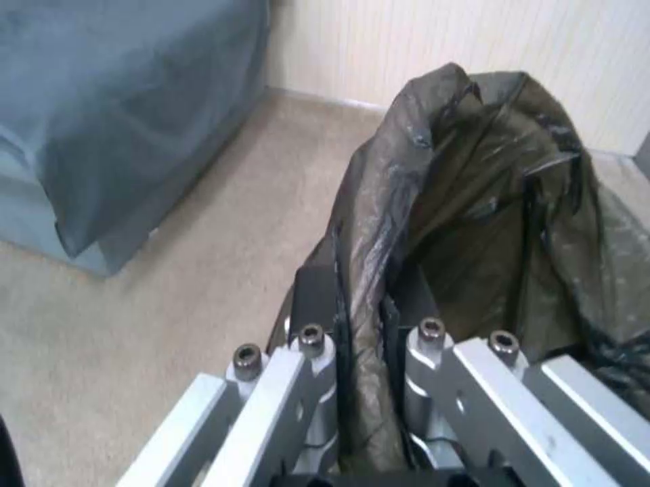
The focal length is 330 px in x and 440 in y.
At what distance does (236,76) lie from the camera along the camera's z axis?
91.1 centimetres

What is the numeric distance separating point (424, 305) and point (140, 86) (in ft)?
2.178

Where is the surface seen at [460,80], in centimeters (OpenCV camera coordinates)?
(6.0, -5.5, 14.6)

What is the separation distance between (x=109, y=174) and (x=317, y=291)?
1.911 ft

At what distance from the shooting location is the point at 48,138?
46.6 cm

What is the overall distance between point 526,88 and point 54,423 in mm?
663

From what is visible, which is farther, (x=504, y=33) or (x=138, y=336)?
(x=504, y=33)

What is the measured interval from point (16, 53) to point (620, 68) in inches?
57.57

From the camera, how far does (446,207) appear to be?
6.62 inches

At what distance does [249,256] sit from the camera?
75.1 cm

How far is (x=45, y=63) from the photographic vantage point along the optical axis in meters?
0.533

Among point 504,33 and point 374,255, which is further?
point 504,33

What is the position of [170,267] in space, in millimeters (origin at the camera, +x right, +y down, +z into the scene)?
(-334, 34, 716)

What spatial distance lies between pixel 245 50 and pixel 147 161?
433 mm

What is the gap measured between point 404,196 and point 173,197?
793 mm

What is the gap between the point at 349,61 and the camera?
116.7cm

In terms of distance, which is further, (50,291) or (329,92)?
(329,92)

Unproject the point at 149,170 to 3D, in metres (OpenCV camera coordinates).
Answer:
(-0.346, -0.113, 0.654)

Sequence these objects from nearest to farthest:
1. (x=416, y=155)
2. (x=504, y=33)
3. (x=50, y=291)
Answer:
1. (x=416, y=155)
2. (x=50, y=291)
3. (x=504, y=33)

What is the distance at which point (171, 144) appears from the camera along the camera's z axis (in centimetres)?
70.1

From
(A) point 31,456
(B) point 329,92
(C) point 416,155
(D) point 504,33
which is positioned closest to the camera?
(C) point 416,155

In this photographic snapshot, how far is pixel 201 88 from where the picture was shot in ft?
2.536

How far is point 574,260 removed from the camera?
6.68 inches
